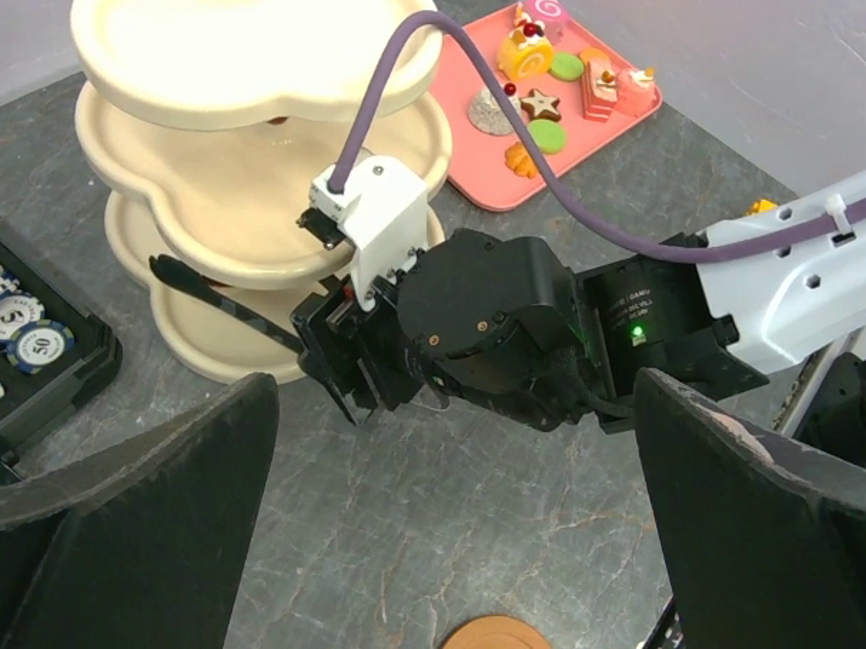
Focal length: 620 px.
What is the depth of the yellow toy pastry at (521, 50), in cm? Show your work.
Real size ≈ 5.1 cm
Endpoints: (512, 32), (534, 74)
Size in the image = √((534 - 512)² + (74 - 32)²) = 47 px
Distance from the camera = focal length × real size / size in the image = 620 × 5.1 / 47 = 67.3 cm
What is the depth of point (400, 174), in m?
0.326
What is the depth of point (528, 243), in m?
0.257
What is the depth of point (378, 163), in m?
0.323
